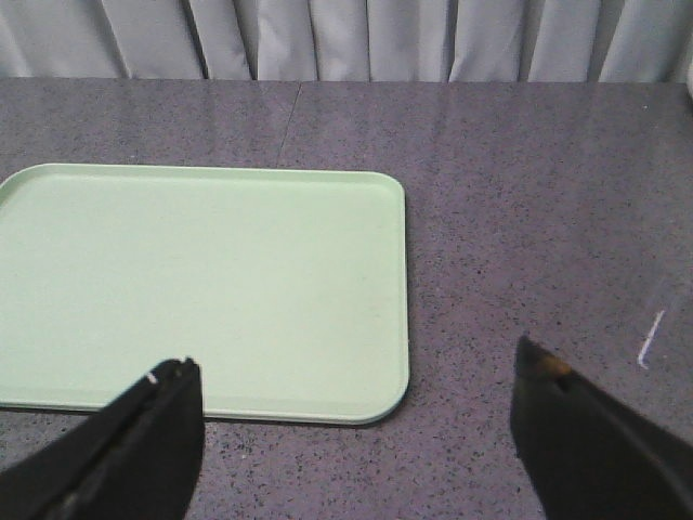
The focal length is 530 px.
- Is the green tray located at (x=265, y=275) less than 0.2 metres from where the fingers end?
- no
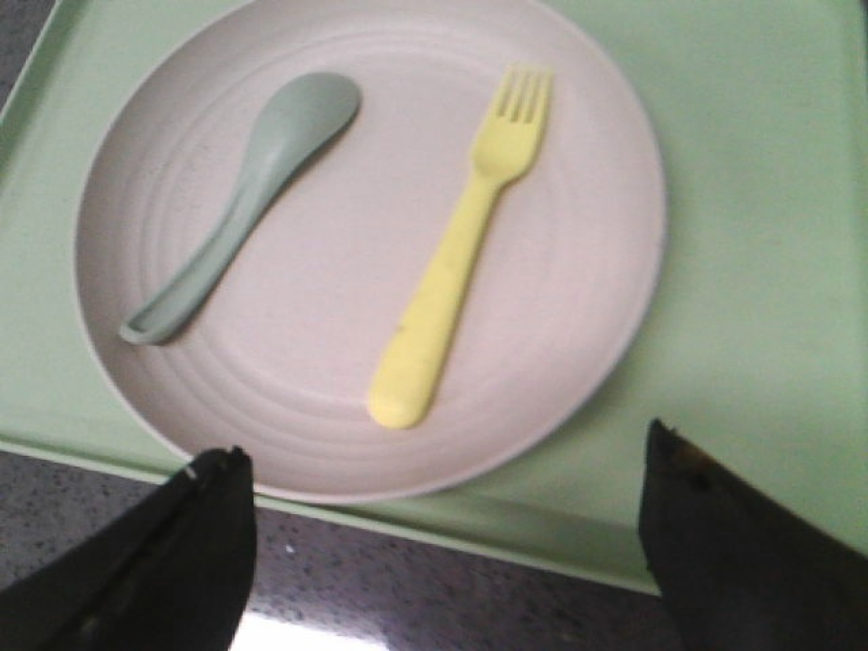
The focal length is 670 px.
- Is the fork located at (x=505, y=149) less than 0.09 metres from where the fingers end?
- no
